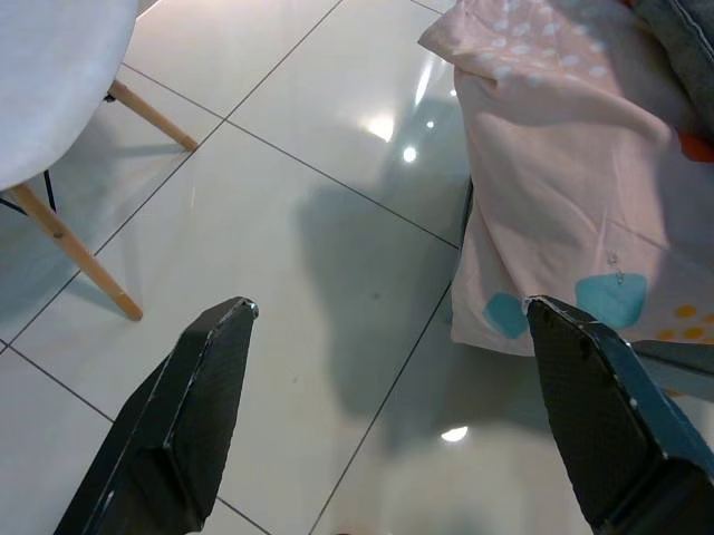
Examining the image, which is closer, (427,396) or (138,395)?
(138,395)

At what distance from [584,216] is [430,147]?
0.649 m

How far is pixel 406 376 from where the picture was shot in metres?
0.800

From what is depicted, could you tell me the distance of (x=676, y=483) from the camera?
0.205 feet

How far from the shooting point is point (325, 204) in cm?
92.1

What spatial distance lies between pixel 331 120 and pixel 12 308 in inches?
28.36

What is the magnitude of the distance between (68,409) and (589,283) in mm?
810

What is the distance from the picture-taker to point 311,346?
0.806m

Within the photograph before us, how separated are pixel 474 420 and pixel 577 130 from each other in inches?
21.96

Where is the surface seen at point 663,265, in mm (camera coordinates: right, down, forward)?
(233, 6, 349)

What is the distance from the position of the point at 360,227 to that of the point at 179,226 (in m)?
0.354

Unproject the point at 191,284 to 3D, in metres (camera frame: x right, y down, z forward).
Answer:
(-0.316, 0.048, 0.831)

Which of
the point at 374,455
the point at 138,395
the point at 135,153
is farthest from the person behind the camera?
the point at 135,153

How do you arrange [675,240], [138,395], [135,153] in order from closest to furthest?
[138,395]
[675,240]
[135,153]

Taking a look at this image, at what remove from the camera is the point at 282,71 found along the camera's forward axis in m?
1.077

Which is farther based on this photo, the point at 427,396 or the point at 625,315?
the point at 427,396

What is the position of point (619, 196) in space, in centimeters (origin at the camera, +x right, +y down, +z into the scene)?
(20.5, -4.9, 36.0)

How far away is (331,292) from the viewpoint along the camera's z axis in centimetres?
84.7

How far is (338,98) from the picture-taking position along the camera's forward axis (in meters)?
1.047

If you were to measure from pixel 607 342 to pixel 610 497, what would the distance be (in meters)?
0.026

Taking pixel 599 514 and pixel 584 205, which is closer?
pixel 599 514

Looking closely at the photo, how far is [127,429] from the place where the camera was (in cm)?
6.7

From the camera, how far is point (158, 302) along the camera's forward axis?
0.815m
